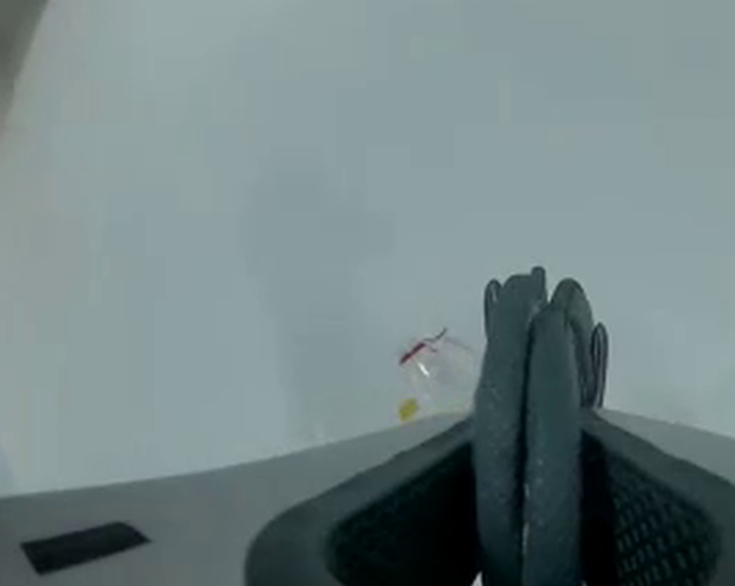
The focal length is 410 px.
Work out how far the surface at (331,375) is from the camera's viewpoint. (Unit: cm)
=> 62.7cm
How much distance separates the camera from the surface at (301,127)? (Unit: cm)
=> 58.6cm
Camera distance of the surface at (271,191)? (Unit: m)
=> 0.631m
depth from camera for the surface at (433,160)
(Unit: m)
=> 0.486m
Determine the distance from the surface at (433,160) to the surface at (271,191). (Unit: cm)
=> 26.3cm
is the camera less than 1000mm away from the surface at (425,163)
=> yes
